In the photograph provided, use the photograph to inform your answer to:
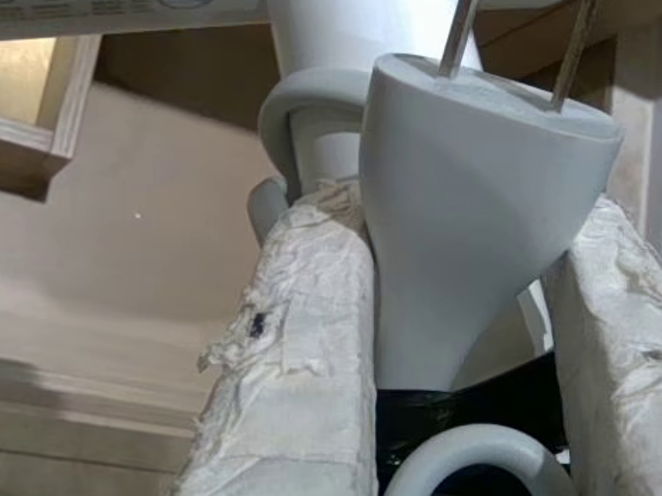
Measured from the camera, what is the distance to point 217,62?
0.92 meters

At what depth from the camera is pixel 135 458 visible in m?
1.08

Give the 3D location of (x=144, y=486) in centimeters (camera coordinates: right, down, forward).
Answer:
(-22.1, 28.4, 107.5)

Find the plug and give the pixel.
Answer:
(470, 222)

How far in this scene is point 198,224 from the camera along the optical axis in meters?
0.88

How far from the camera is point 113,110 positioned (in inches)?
33.94

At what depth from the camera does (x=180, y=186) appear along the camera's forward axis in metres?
0.88

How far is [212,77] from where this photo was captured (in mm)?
913

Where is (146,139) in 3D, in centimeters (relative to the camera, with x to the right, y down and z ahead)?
(-17.4, -10.3, 87.2)

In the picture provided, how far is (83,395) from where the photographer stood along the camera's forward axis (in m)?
0.64

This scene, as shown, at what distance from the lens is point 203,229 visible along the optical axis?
886mm
